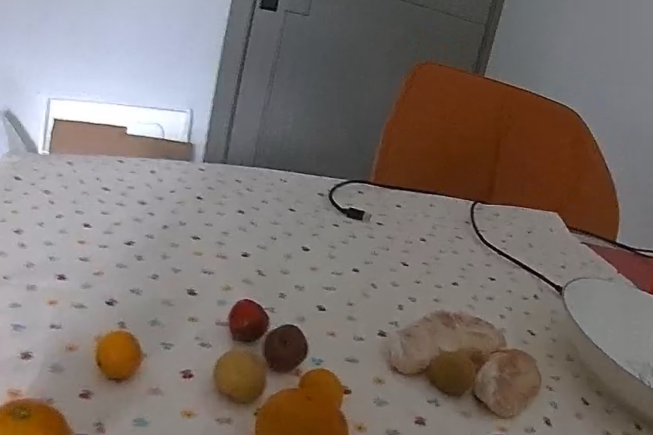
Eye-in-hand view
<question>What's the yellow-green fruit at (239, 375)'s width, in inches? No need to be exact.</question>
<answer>Around 1 inch across.</answer>
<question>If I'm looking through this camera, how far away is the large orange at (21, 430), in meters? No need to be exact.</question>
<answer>Looks like 0.20 meters.</answer>
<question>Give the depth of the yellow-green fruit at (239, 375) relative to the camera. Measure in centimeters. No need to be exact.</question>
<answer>It's about 29 centimeters away.</answer>
